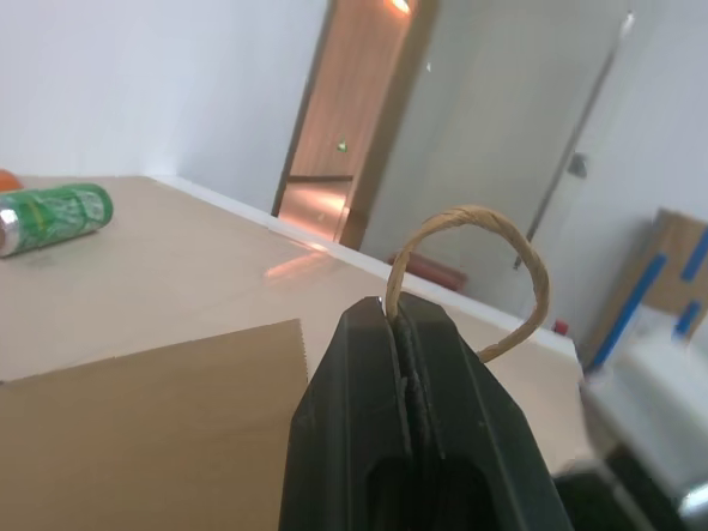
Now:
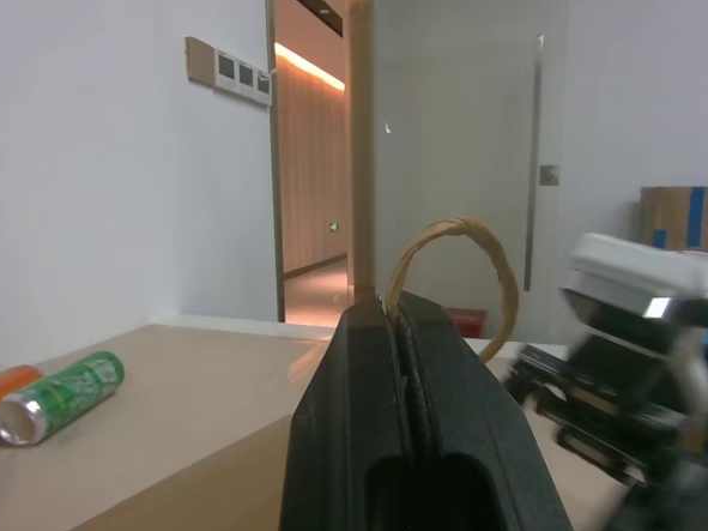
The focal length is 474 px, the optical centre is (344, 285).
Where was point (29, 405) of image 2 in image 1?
[3, 214]
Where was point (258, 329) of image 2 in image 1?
[252, 215]
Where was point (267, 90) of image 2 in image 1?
out of view
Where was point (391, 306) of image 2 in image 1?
on the gripper
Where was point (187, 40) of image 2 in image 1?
out of view
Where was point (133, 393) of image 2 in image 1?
[116, 239]
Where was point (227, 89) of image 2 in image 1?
out of view
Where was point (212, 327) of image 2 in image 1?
[209, 200]
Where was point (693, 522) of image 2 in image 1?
out of view
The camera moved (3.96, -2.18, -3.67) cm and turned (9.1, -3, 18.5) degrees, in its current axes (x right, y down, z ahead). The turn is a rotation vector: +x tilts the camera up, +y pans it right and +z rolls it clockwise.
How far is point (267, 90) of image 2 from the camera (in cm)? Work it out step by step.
Match in image 1: out of view, so can't triangulate
Depth by eye: about 127.9 cm
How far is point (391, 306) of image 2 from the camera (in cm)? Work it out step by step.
Match in image 1: it moves with the camera, so can't triangulate
Depth by eye: about 8.8 cm
